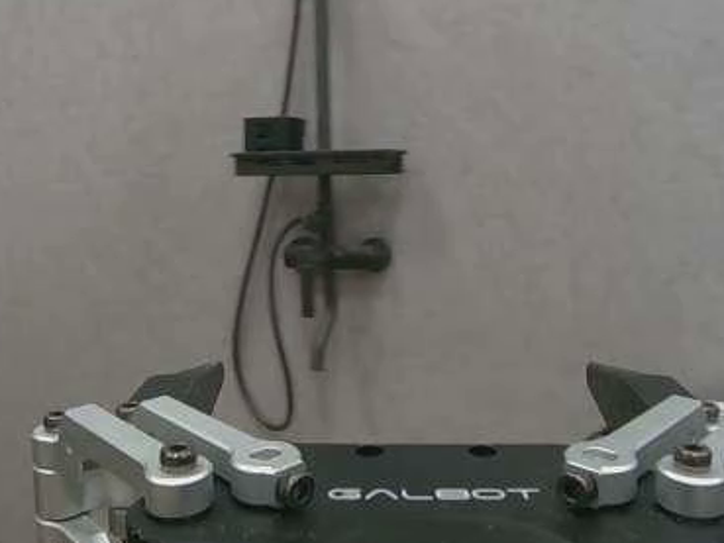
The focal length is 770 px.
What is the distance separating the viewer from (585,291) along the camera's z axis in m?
1.249

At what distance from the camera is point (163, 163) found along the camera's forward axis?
4.957 ft

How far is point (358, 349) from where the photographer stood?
55.69 inches

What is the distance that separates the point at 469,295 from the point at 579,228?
0.217 meters

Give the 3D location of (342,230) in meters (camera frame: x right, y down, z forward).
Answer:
(-0.034, -0.076, 1.387)

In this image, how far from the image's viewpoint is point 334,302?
1.369 meters

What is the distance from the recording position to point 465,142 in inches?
50.51

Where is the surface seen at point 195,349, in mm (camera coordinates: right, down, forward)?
(-328, 153, 1544)

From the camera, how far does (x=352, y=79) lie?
1340 millimetres

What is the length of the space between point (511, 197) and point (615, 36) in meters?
0.302

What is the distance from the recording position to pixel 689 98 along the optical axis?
1145 mm

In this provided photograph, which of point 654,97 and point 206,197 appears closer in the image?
point 654,97

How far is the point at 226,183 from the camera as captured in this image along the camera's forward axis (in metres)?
1.462

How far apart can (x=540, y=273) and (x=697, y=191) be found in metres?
0.274

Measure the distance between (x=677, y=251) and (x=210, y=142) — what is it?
2.800 ft

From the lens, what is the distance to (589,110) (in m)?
1.201

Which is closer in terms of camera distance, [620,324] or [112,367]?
[620,324]

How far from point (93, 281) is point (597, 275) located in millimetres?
1012

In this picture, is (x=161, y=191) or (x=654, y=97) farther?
(x=161, y=191)

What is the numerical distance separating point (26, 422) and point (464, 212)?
3.528 ft

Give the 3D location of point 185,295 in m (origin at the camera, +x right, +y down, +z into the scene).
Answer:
(-0.347, 0.044, 1.536)
